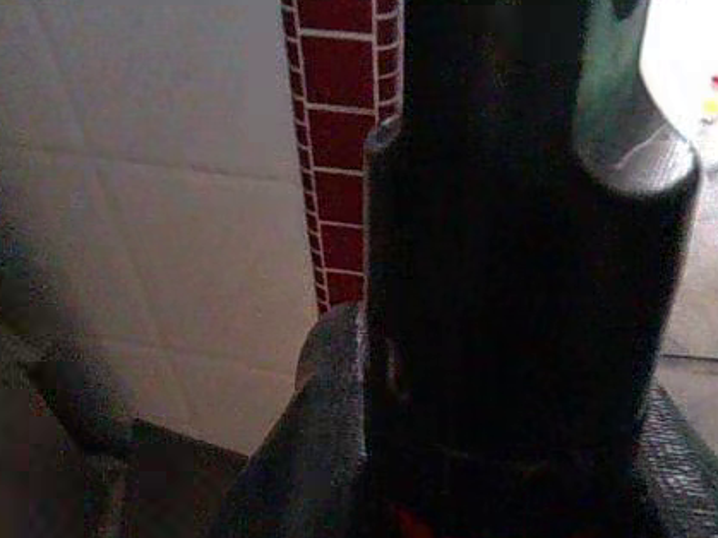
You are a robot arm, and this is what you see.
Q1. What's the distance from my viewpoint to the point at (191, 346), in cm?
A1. Close to 71.0 cm.

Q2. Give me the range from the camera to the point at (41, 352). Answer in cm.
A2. 78.3 cm from the camera.

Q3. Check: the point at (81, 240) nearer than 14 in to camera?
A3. No

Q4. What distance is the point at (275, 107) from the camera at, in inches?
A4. Close to 18.8 in.

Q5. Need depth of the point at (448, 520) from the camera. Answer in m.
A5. It's 0.059 m away.

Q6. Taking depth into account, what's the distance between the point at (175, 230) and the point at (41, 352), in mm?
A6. About 296 mm, straight-line.

